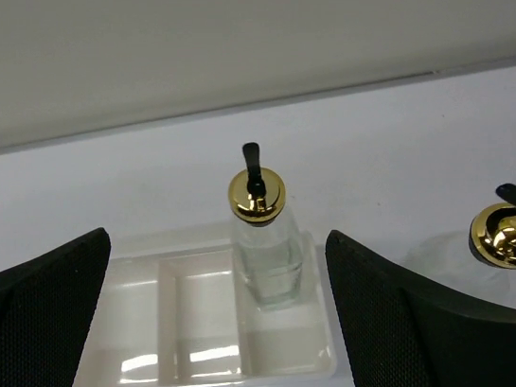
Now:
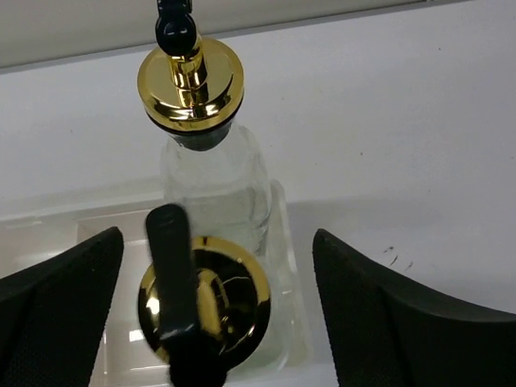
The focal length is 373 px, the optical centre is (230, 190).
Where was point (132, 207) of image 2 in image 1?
[198, 251]
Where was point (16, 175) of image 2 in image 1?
[101, 221]
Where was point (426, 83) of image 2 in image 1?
[431, 145]
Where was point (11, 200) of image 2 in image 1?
hidden
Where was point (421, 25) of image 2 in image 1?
[427, 95]
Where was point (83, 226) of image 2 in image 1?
[161, 264]
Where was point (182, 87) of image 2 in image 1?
[252, 199]
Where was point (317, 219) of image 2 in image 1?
hidden
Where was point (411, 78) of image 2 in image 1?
[418, 140]
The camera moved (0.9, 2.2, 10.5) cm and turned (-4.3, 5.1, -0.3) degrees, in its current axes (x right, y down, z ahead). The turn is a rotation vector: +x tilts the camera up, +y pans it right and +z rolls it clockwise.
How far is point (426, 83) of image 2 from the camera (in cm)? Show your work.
Same point in image 1: (431, 145)
Lens distortion: small
With the camera's turn undone = (431, 145) rotated by (4.3, -5.1, 0.3) degrees = (392, 120)
Parallax in y = 120 - 83 = 37 px
Pixels from centre = 120 - 190 = -70 px
Depth = (focal length × move down - pixels from centre × move ahead) / parallax = (373 × 2.2 - (-70) × 10.5) / 37 = (820.6 - (-735)) / 37 = 1555.6 / 37 = 42.0 cm
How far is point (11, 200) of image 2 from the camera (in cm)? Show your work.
Same point in image 1: hidden, so can't triangulate
Depth ≈ 41.3 cm
